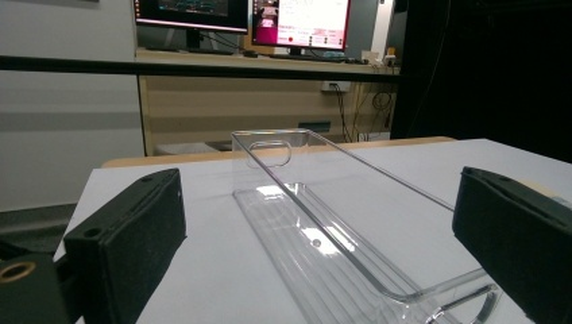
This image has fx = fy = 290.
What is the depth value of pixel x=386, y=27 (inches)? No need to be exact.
It's about 147 in away.

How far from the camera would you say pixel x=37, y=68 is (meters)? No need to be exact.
Depth: 0.88 m.

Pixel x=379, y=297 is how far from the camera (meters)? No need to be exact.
It's roughly 0.12 m from the lens.

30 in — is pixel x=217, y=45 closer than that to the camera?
no

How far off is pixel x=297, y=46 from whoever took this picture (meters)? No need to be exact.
1.89 m, roughly.

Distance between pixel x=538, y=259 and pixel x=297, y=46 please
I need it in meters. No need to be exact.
1.98 m

